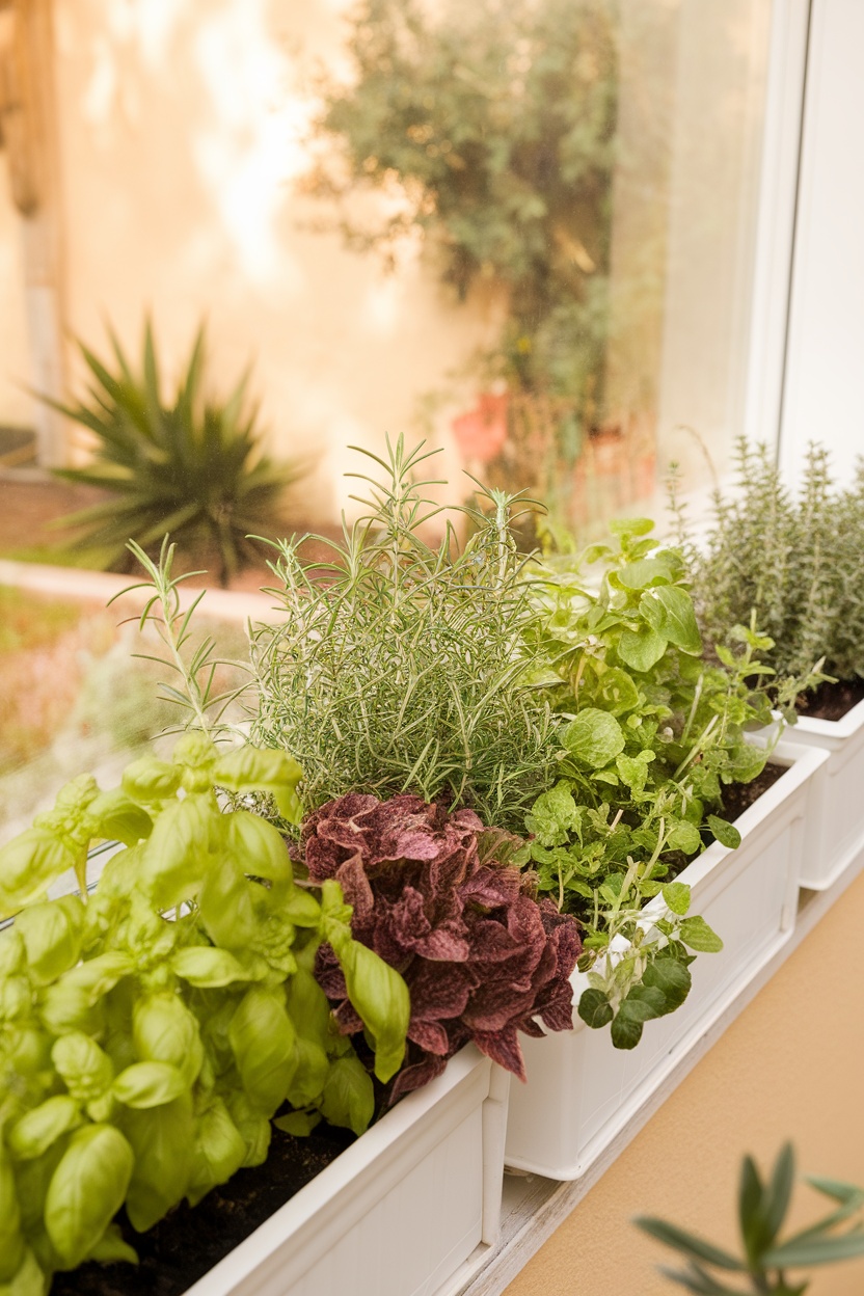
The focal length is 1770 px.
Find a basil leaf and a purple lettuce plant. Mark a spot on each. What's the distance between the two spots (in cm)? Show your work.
Basil leaf: at (87, 1191), depth ~ 77.5 cm
Purple lettuce plant: at (444, 928), depth ~ 92.3 cm
Difference in the image plane ~ 18.3 cm
Depth difference = 92.3 - 77.5 = 14.8 cm
Distance = sqrt(difference in the image plane**2 + depth difference**2) = sqrt(18.3**2 + 14.8**2) = 23.5 cm
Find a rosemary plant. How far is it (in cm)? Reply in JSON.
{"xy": [408, 656], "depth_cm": 104.2}
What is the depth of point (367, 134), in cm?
138.7
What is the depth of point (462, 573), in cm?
108.6
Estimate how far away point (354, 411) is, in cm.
141.0
